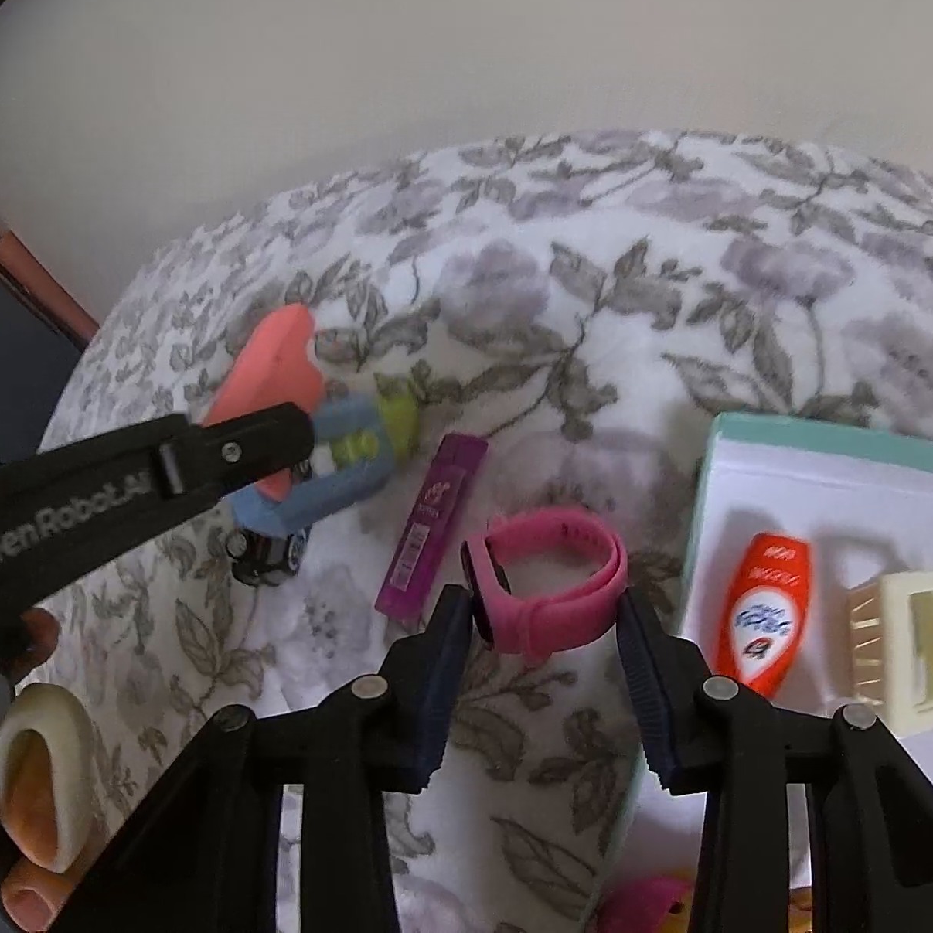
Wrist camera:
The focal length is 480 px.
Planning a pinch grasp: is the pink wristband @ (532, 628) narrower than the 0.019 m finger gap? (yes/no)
No.

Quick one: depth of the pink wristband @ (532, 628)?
0.117 m.

